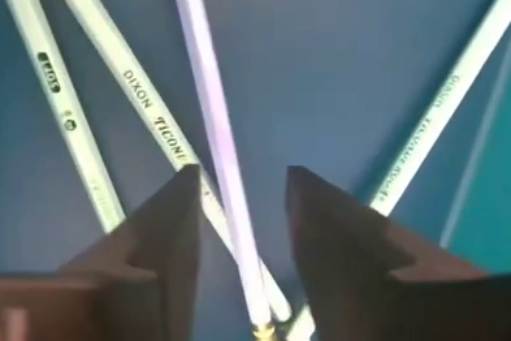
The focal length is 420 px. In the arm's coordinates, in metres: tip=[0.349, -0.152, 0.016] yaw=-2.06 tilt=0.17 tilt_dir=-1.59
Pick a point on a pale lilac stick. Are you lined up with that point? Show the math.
Pale lilac stick: at (202, 80)
Spot straight below the gripper: (237, 164)
Error right in the image: about -0.010 m
Error up in the image: about 0.024 m
Image right, in the arm's axes = (cos(yaw), sin(yaw)) = (cos(-2.06), sin(-2.06)) = (-0.470, -0.883)
Image up, in the arm's axes = (-sin(yaw), cos(yaw)) = (0.883, -0.470)
Move = error right * image right + error up * image up = -0.010 * (-0.470, -0.883) + 0.024 * (0.883, -0.470) = (0.026, -0.002) m
Target = tip + move = (0.349, -0.152) + (0.026, -0.002) = (0.375, -0.154) m
Length of the move = sqrt(0.026^2 + (-0.002)^2) = 0.026 m
Lined up (within 0.02 m)? 0.026 >= 0.02, so no
